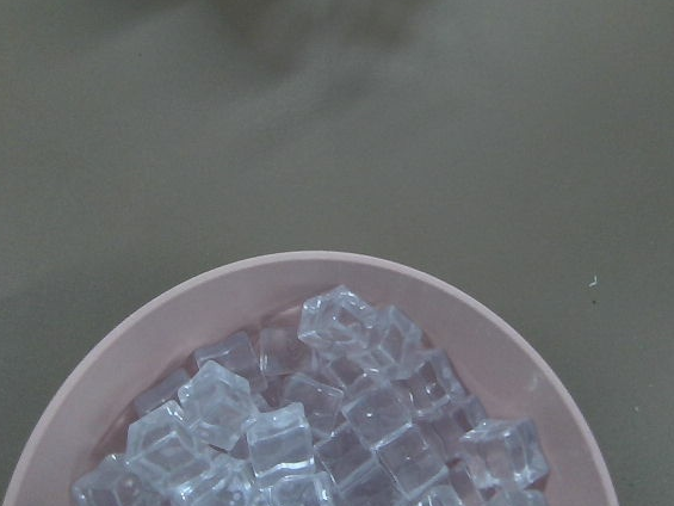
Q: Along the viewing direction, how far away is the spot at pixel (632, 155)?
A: 288 mm
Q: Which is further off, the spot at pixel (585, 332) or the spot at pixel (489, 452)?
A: The spot at pixel (585, 332)
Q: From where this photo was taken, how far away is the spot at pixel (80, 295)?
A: 247 mm
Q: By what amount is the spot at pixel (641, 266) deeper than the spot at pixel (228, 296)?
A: 56 mm
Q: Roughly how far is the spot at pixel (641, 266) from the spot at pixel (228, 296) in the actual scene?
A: 197 mm
